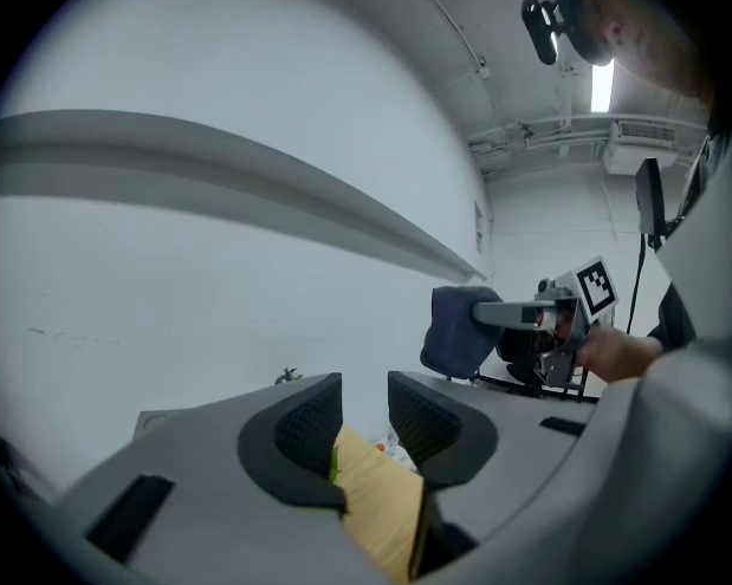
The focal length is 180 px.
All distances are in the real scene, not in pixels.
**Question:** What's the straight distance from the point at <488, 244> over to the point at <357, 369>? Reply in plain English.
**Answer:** As the crow flies, the point at <488, 244> to the point at <357, 369> is 97.6 in.

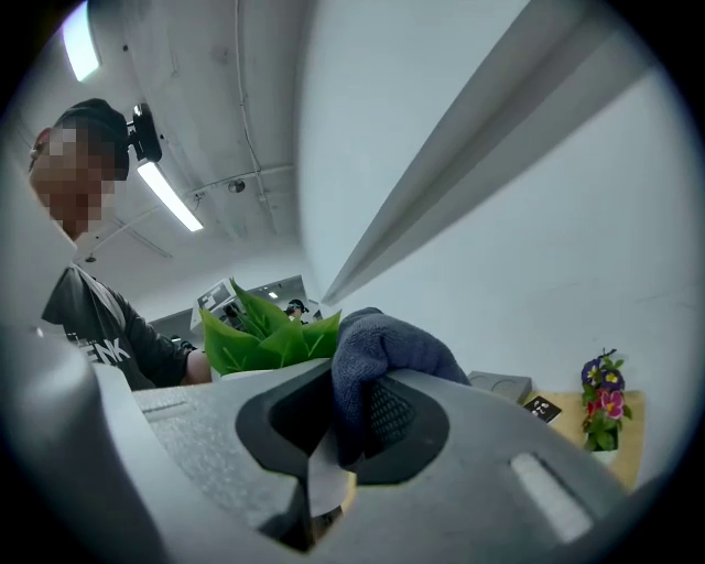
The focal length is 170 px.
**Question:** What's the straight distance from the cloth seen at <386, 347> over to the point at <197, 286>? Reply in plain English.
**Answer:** As the crow flies, the cloth seen at <386, 347> to the point at <197, 286> is 152.2 in.

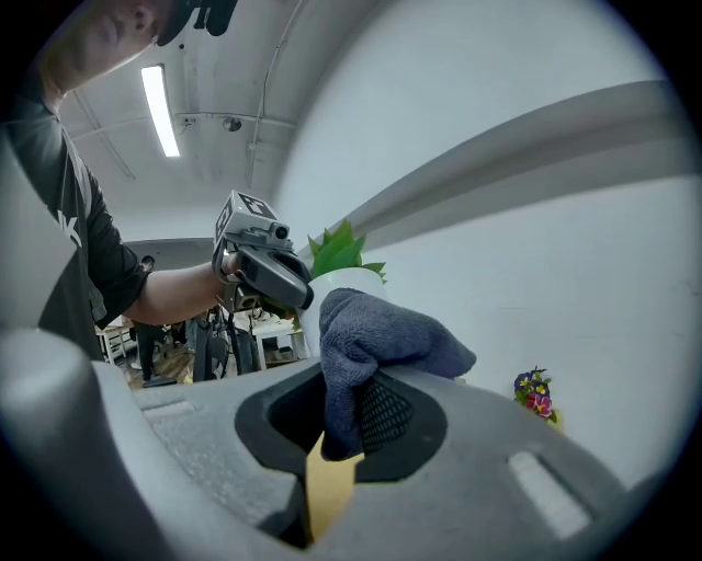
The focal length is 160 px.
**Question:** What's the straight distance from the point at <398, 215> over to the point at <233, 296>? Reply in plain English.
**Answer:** As the crow flies, the point at <398, 215> to the point at <233, 296> is 27.6 in.

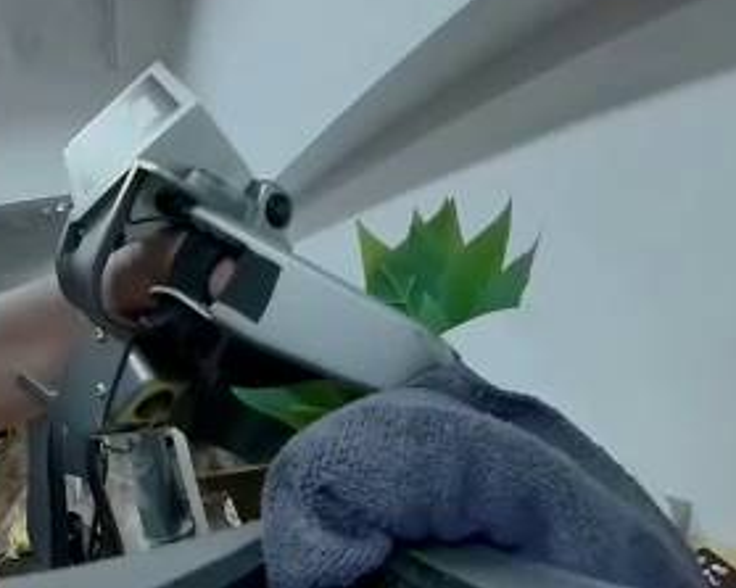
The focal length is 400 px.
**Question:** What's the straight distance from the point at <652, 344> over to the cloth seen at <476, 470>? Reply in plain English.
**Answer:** As the crow flies, the point at <652, 344> to the cloth seen at <476, 470> is 21.6 in.

